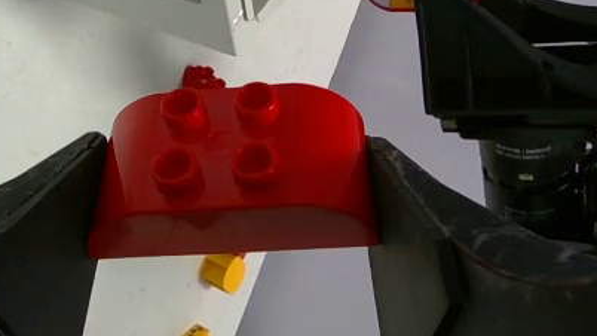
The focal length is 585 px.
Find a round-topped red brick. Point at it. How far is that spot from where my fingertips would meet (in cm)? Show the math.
Where the fingertips would meet: at (235, 148), depth ≈ 14.9 cm
Round-topped red brick: at (230, 167), depth ≈ 11.7 cm
Forward = object depth - fingertip depth = 11.7 - 14.9 = -3.2 cm
Right of the fingertips ≈ 0.0 cm
Down from the fingertips ≈ 0.0 cm
Straight-line distance = √(forward² + right² + down²) = √((-3.2)² + 0.0² + 0.0²) = 3.2 cm
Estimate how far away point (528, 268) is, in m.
0.067
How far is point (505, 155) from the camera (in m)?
0.335
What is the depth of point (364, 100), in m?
0.916
